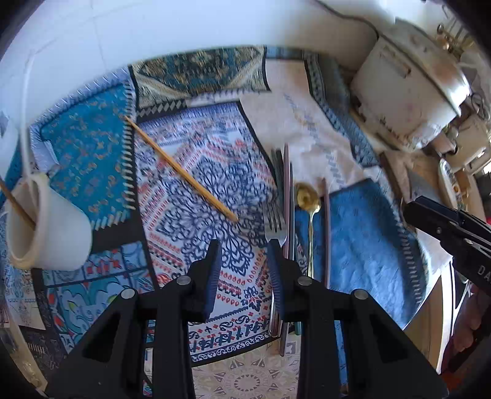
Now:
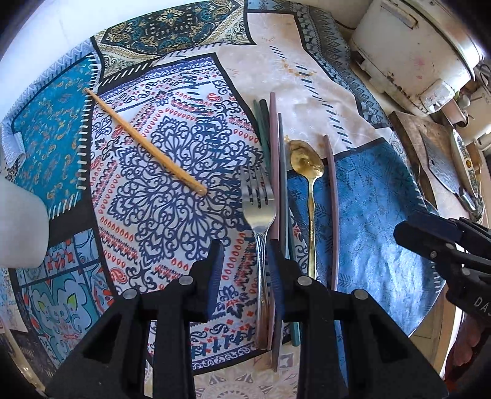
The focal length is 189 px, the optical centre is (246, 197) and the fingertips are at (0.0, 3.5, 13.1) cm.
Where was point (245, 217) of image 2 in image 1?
[265, 238]
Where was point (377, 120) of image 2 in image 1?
[367, 161]
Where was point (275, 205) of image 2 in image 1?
[286, 230]
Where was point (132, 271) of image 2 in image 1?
[177, 275]
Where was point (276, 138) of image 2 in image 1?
[288, 182]
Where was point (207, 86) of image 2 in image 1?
[235, 133]
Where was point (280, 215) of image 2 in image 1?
[289, 238]
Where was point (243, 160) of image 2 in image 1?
[263, 198]
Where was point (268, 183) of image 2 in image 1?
[281, 214]
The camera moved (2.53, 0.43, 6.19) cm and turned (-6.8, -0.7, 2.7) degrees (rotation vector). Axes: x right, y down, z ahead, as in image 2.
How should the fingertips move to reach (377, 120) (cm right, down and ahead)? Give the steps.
Same point in image 1: (367, 161)
Lens distortion: too large to triangulate
Depth by eye ~ 20.8 cm
Right of the camera ~ 19.1 cm
Down from the camera ~ -11.3 cm
Offset = (right, down, depth) - fingertips = (19.1, -11.3, 20.8) - (0.0, 3.5, 13.1) = (19.1, -14.8, 7.7) cm
Between the fingers? no
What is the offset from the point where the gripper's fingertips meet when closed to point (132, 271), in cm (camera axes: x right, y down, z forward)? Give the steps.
Same point in image 1: (177, 275)
Lens distortion: too large to triangulate
Depth by eye ~ 12.3 cm
Right of the camera ~ -9.1 cm
Down from the camera ~ 5.9 cm
Offset = (right, down, depth) - fingertips = (-9.1, 5.9, 12.3) - (0.0, 3.5, 13.1) = (-9.1, 2.4, -0.8) cm
Between the fingers? no
